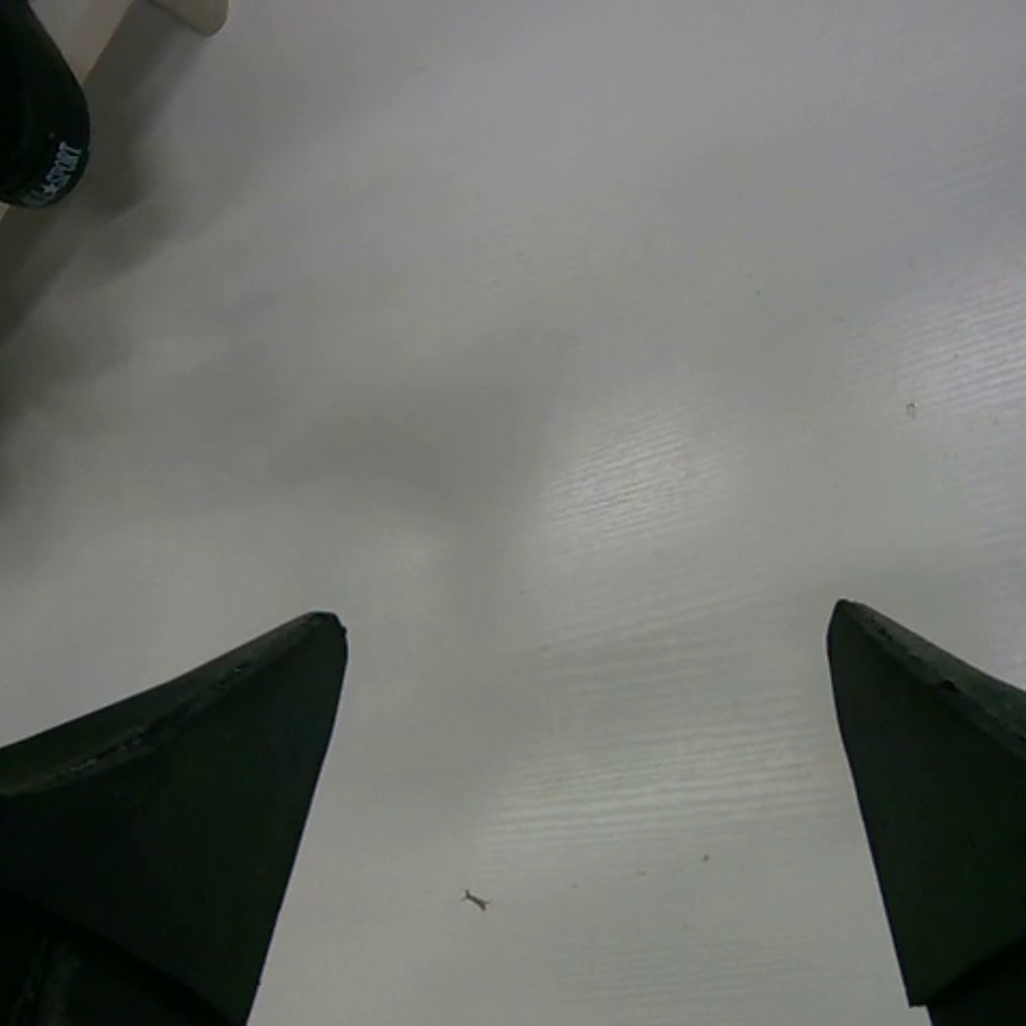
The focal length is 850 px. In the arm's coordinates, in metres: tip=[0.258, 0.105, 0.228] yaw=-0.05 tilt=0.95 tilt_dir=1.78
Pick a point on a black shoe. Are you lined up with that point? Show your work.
Black shoe: at (7, 129)
Spot straight below the gripper: (777, 578)
Offset right in the image: about -0.287 m
Offset up in the image: about 0.186 m
Image right, in the arm's axes = (cos(yaw), sin(yaw)) = (cos(-0.05), sin(-0.05)) = (0.999, -0.050)
Image up, in the arm's axes = (-sin(yaw), cos(yaw)) = (0.050, 0.999)
Move = offset right * image right + offset up * image up = -0.287 * (0.999, -0.050) + 0.186 * (0.050, 0.999) = (-0.277, 0.200) m
New position = tip + move = (0.258, 0.105) + (-0.277, 0.200) = (-0.019, 0.305) m
Length of the move = sqrt((-0.277)^2 + 0.200^2) = 0.342 m
Lined up (within 0.02 m)? 0.342 >= 0.02, so no
